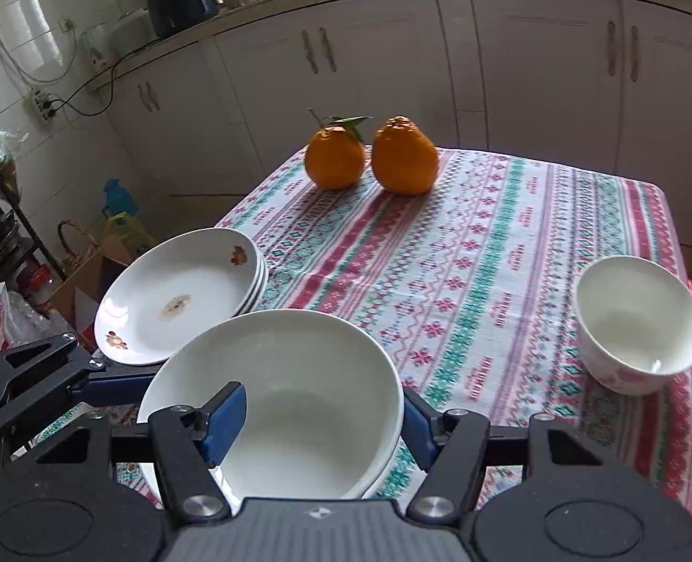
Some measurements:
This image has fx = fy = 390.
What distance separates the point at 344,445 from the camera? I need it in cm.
15.2

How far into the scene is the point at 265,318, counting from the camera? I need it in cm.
17.9

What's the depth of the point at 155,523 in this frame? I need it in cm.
4.5

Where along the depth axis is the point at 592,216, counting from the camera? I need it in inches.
14.8

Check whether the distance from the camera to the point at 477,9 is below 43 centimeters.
Nope.

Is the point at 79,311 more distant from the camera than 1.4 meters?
Nope.

